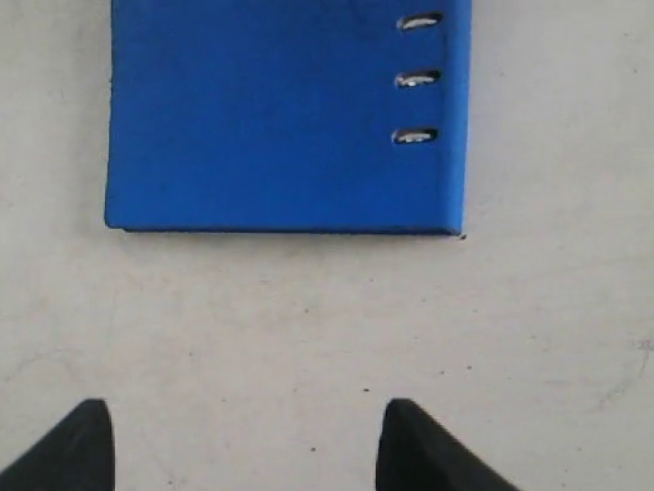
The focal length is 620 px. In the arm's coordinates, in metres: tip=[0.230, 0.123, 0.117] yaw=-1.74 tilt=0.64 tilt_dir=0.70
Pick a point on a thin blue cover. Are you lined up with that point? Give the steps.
Thin blue cover: pixel (258, 110)
Spot straight below the gripper: (406, 380)
Gap right in the image ≈ -0.053 m
Gap up in the image ≈ 0.102 m
Image right, in the arm's axes = (cos(yaw), sin(yaw)) = (cos(-1.74), sin(-1.74)) = (-0.168, -0.986)
Image up, in the arm's axes = (-sin(yaw), cos(yaw)) = (0.986, -0.168)
Move = gap right · image right + gap up · image up = -0.053 · (-0.168, -0.986) + 0.102 · (0.986, -0.168) = (0.109, 0.035) m
Target = tip + move = (0.230, 0.123) + (0.109, 0.035) = (0.339, 0.158) m
Distance to move = √(0.109² + 0.035²) = 0.114 m
Lined up (within 0.02 m)? 0.114 ≥ 0.02, so no
